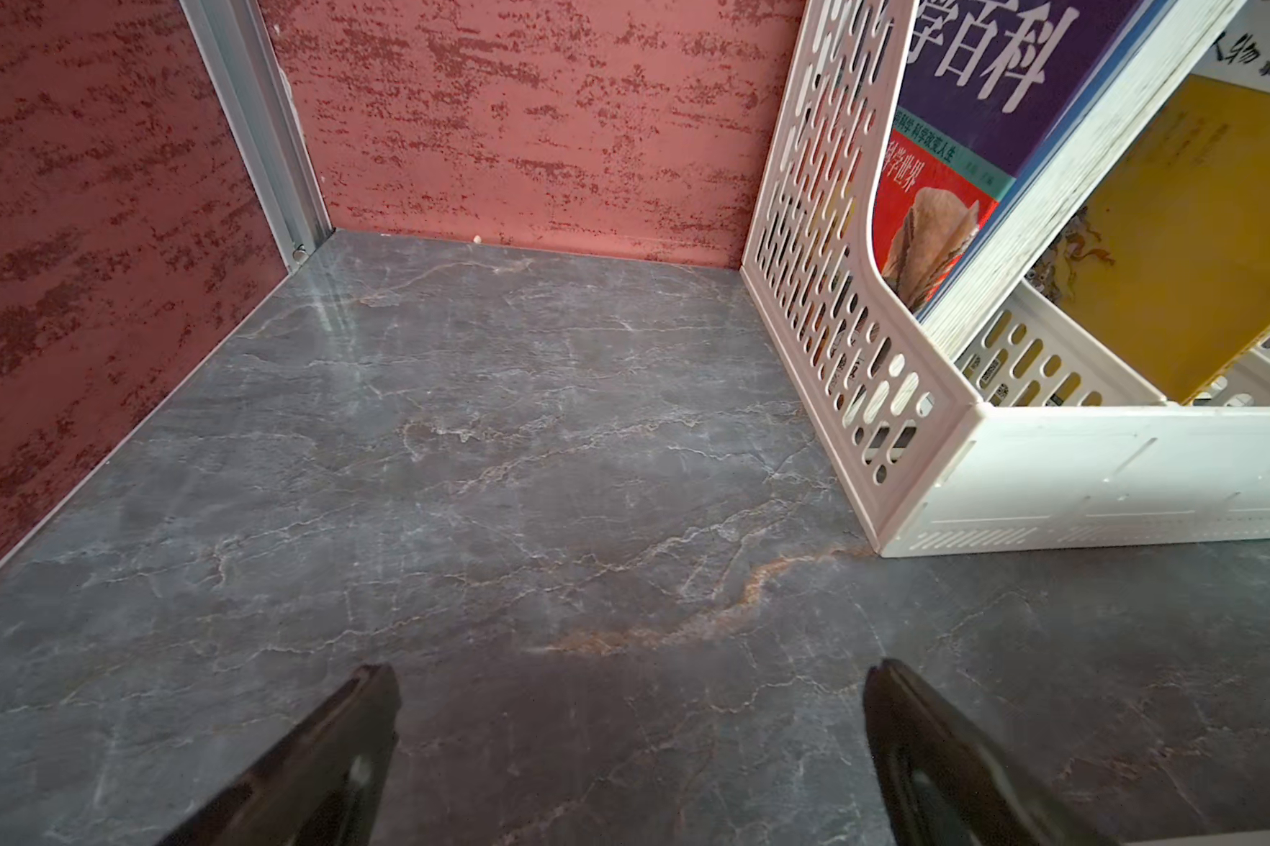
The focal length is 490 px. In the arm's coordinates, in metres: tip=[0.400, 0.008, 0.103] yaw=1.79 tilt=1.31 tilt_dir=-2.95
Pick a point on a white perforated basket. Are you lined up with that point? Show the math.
White perforated basket: pixel (1080, 463)
Where the gripper would land if lowered vertically: (603, 802)
Error right in the image ≈ 0.186 m
Error up in the image ≈ 0.095 m
Image right, in the arm's axes = (cos(yaw), sin(yaw)) = (cos(1.79), sin(1.79)) = (-0.217, 0.976)
Image up, in the arm's axes = (-sin(yaw), cos(yaw)) = (-0.976, -0.217)
Move = error right · image right + error up · image up = 0.186 · (-0.217, 0.976) + 0.095 · (-0.976, -0.217) = (-0.133, 0.161) m
Target = tip + move = (0.400, 0.008) + (-0.133, 0.161) = (0.267, 0.169) m
Distance to move = √((-0.133)² + 0.161²) = 0.209 m
Lined up (within 0.02 m)? 0.209 ≥ 0.02, so no
